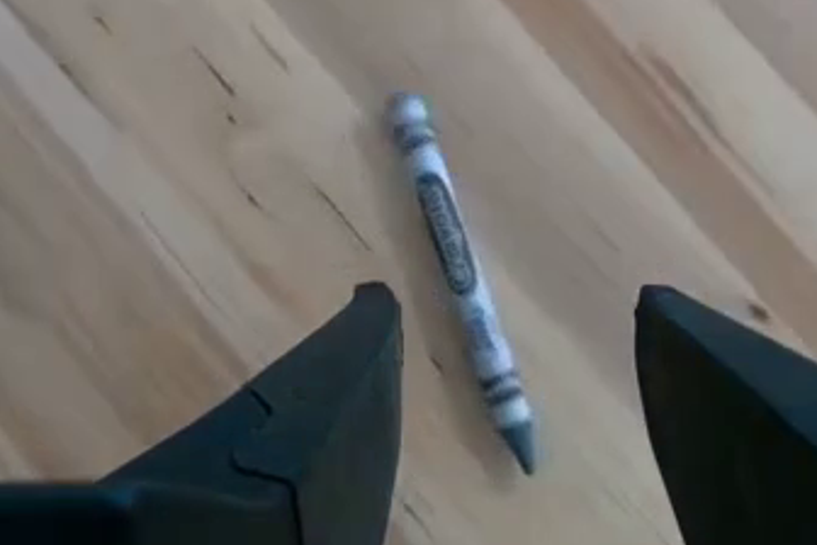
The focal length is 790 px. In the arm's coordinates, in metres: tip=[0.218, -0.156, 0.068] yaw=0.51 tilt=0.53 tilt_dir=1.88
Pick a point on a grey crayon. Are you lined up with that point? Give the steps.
Grey crayon: at (460, 273)
Spot straight below the gripper: (468, 315)
Gap right in the picture ≈ -0.002 m
Gap up in the picture ≈ 0.009 m
Picture right, in the arm's axes = (cos(yaw), sin(yaw)) = (cos(0.51), sin(0.51)) = (0.873, 0.488)
Picture up, in the arm's axes = (-sin(yaw), cos(yaw)) = (-0.488, 0.873)
Move = gap right × picture right + gap up × picture up = -0.002 × (0.873, 0.488) + 0.009 × (-0.488, 0.873) = (-0.006, 0.007) m
Goal = tip + move = (0.218, -0.156) + (-0.006, 0.007) = (0.212, -0.149) m
Length of the move = √((-0.006)² + 0.007²) = 0.009 m
Lined up (within 0.02 m)? 0.009 < 0.02, so yes
